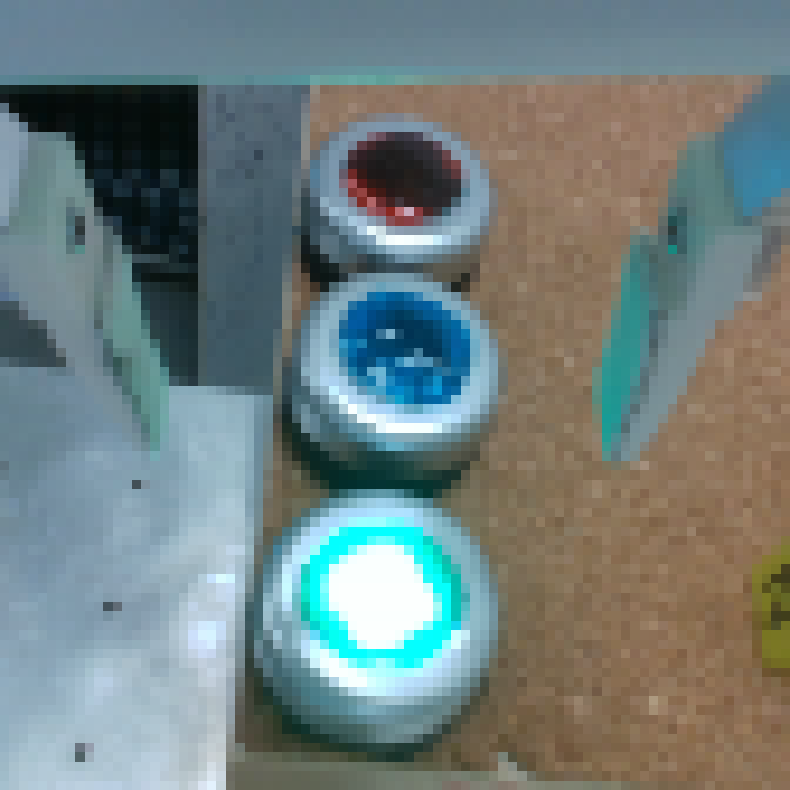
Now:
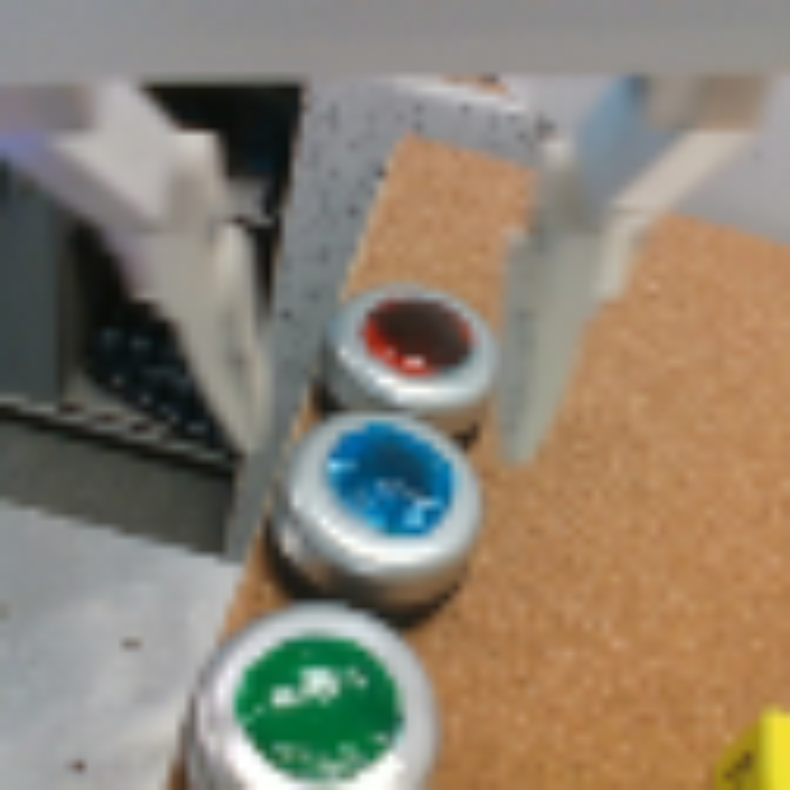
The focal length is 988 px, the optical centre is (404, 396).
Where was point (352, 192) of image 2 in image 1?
out of view
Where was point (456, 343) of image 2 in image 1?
[445, 181]
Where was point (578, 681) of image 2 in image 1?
[613, 513]
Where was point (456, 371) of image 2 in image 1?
[449, 213]
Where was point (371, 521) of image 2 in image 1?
[392, 396]
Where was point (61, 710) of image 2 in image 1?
[79, 561]
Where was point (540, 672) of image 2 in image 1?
[575, 510]
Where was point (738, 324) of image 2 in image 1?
[724, 99]
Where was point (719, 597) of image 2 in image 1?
[737, 403]
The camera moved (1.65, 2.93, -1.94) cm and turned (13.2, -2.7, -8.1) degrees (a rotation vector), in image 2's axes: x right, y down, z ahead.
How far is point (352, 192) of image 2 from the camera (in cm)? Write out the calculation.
Same point in image 1: out of view, so can't triangulate
Depth: about 121.6 cm
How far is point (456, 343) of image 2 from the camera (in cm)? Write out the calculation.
Same point in image 1: (445, 181)
Lens distortion: small
Without the rotation = (445, 181) rotated by (-13.2, 2.7, 8.1) degrees = (504, 422)
Shift in y = 422 - 343 = 79 px
Pixels from centre = 422 - 396 = 26 px
Depth = (focal length * move down - pixels from centre * move ahead) / shift = (988 * 2.93 - 26 * (-1.94)) / 79 = (2894.84 - (-50.44)) / 79 = 2945.28 / 79 = 37.3 cm
